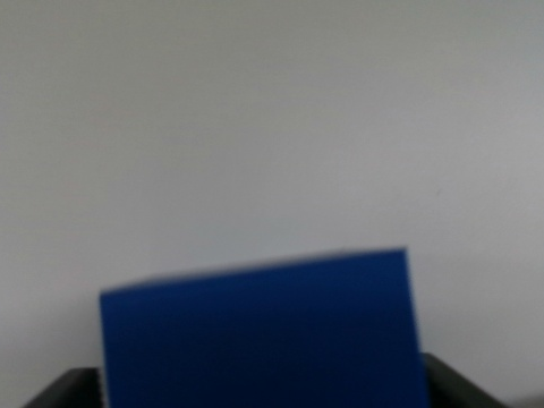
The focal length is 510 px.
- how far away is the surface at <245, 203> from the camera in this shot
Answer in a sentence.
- The distance from the camera to the surface at <245, 203> is 136 mm.
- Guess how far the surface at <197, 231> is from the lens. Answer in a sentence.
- In this image, the depth of the surface at <197, 231> is roughly 137 mm.
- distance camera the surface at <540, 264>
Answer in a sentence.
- In camera coordinates, the surface at <540, 264> has a depth of 131 mm.
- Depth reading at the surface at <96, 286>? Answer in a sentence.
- The surface at <96, 286> lies at roughly 138 mm from the camera.
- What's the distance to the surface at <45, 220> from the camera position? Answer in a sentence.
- The estimated depth of the surface at <45, 220> from the camera is 138 mm.
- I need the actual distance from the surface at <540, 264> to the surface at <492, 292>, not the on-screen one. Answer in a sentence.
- From the surface at <540, 264> to the surface at <492, 292> it is 14 mm.
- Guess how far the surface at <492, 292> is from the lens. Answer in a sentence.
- Along the camera's viewing axis, the surface at <492, 292> is 132 mm out.
